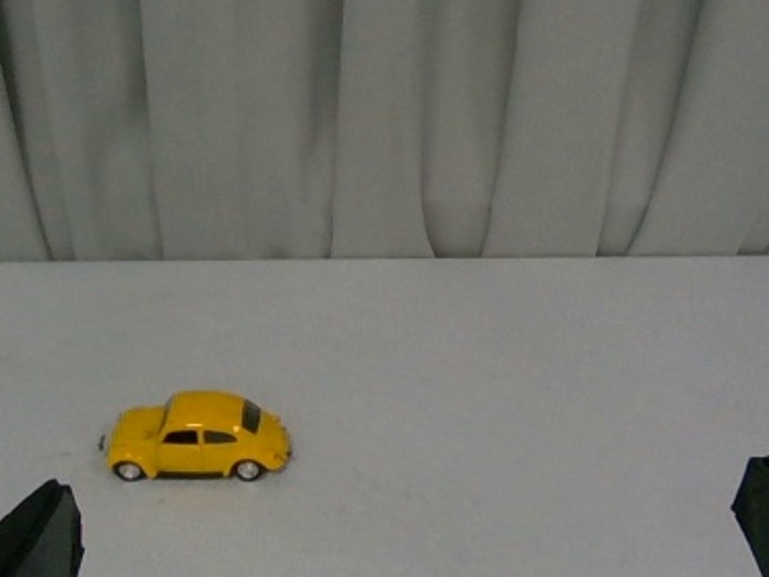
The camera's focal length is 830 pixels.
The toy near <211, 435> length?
9.6 centimeters.

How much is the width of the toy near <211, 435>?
4.6 centimeters.

